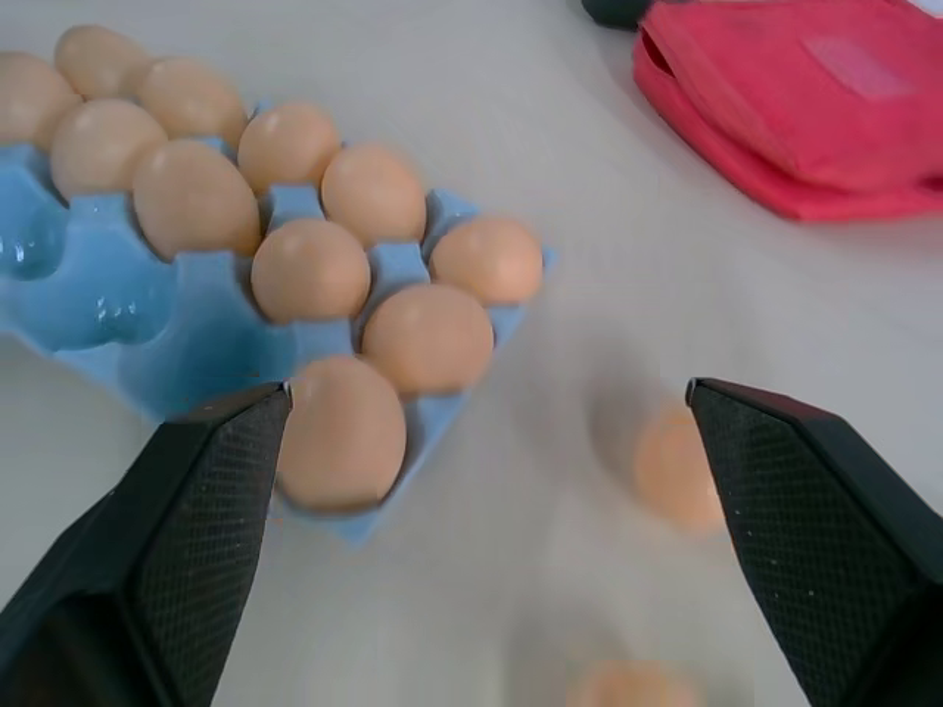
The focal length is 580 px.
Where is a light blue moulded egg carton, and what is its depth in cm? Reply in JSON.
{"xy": [171, 335], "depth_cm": 16.3}
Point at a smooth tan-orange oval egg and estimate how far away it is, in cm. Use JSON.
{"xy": [430, 335], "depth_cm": 17.0}
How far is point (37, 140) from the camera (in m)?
0.20
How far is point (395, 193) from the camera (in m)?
0.20
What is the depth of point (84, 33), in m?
0.22
